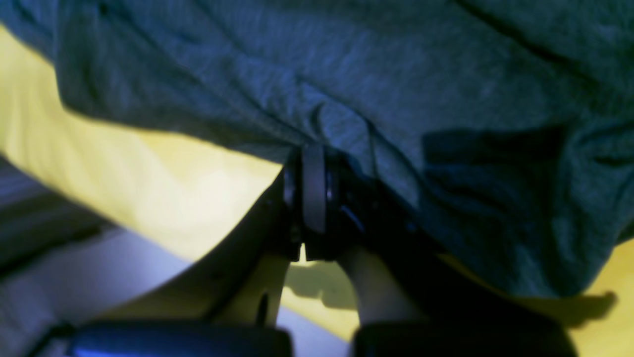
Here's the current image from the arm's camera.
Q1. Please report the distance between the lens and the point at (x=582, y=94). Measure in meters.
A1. Around 0.081 meters.

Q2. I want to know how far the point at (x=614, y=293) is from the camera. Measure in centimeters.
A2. 10.4 centimeters from the camera.

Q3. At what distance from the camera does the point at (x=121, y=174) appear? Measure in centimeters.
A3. I'd say 14.9 centimeters.

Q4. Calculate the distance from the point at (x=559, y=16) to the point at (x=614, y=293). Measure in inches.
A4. Approximately 4.2 inches.

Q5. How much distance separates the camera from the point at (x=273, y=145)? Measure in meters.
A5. It's 0.118 meters away.

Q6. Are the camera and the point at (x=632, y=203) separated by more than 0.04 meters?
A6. Yes.

